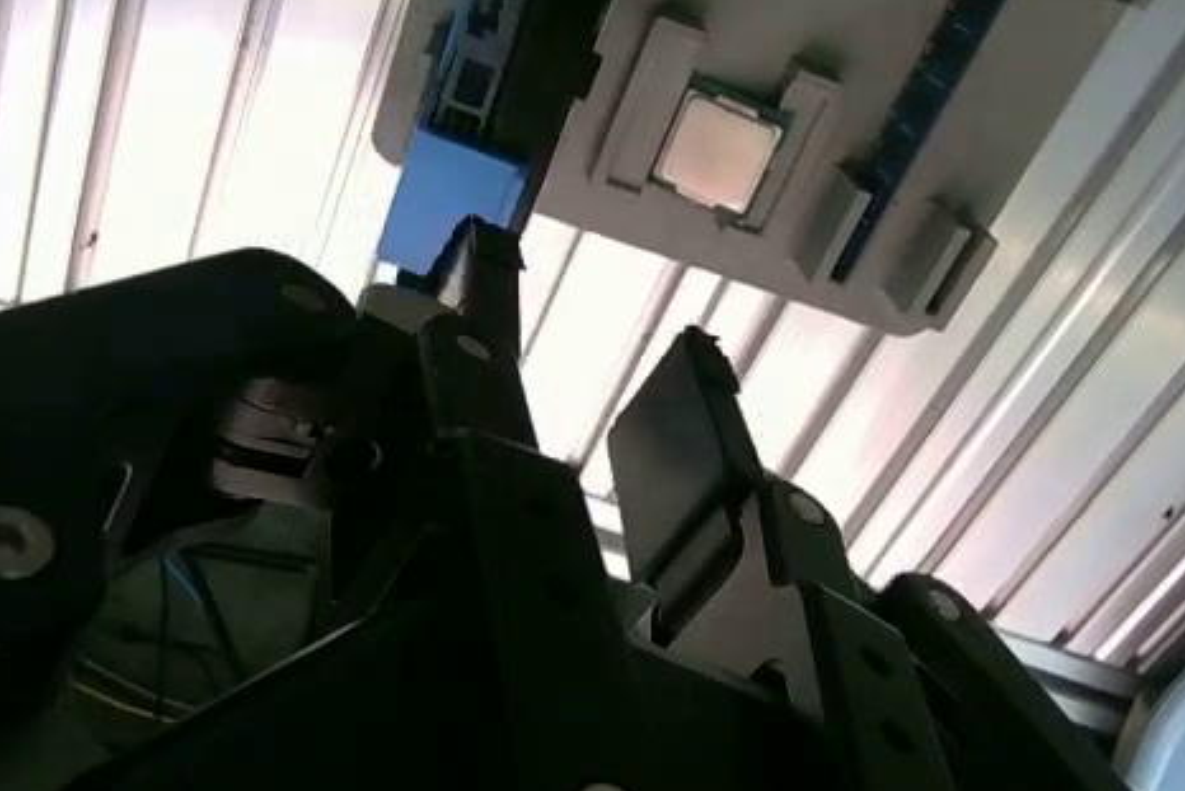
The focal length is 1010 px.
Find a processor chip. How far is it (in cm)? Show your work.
Pixel: (718, 151)
Edges: (694, 202), (739, 105)
Apparent size = √((739 − 694)² + (202 − 105)²) = 107 px
Physical size ≈ 3.3 cm
Distance from the camera = focal length × physical size ÷ apparent size = 1010 × 3.3 ÷ 107 = 31.1 cm
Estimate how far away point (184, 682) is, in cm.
153.6
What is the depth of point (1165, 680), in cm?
44.8
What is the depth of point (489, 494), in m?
0.087
